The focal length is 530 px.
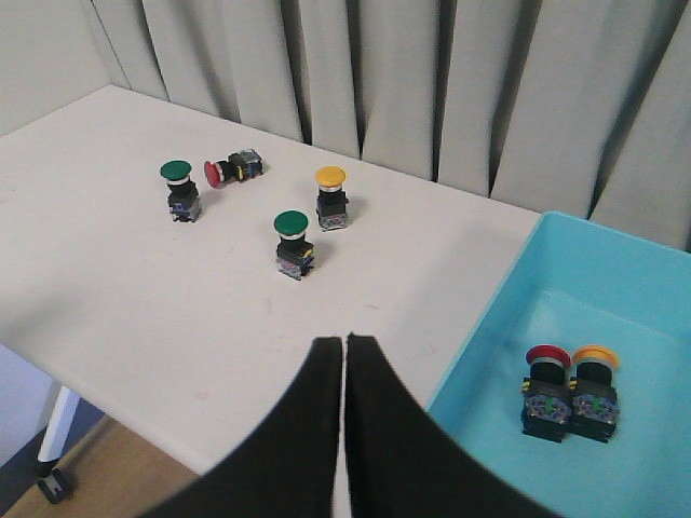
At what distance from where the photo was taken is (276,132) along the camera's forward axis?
88.1 centimetres

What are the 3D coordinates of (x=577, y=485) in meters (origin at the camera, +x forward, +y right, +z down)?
(0.440, 0.193, 0.196)

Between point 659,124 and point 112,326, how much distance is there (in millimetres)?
613

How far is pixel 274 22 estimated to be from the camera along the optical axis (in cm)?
73.6

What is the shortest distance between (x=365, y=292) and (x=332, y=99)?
30.9 cm

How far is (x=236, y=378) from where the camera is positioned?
1.749 ft

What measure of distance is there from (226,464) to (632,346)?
564 mm

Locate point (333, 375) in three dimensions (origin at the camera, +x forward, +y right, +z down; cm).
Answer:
(9.3, -0.2, 2.3)

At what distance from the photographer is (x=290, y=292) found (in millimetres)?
617

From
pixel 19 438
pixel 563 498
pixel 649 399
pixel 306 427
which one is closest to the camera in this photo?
pixel 306 427

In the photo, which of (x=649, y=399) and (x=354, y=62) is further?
(x=354, y=62)

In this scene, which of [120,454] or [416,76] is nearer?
[416,76]

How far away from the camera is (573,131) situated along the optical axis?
60.6 centimetres

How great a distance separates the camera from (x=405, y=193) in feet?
2.458

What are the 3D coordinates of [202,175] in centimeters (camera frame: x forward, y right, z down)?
(79.3, -20.8, -10.6)

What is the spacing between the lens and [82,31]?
94.0 cm

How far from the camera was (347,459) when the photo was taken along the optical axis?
0.102 m

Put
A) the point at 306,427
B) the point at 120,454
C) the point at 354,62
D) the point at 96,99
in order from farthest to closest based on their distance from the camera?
the point at 120,454
the point at 96,99
the point at 354,62
the point at 306,427

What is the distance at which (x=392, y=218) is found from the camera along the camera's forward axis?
71.1cm

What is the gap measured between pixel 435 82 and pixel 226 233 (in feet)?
1.091

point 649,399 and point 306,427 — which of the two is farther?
point 649,399

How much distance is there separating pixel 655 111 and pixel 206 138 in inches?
24.86

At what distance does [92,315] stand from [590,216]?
0.622 metres
